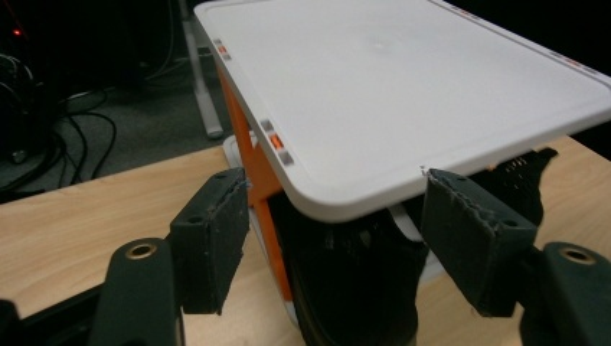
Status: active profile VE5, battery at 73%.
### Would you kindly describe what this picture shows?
A robot gripper with open dark jaws is in front of a white-topped item with orange sides and black material beneath it, resting on a light wooden surface.

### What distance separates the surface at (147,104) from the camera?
62.1 in.

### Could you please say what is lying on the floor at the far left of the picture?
Those are dark cables on the floor.

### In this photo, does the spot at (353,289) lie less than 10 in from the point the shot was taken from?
Yes.

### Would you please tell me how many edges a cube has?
Twelve edges

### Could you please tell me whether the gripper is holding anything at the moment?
No, the gripper's jaws are open and don't appear to be holding anything.

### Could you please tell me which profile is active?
The active profile is VE5.

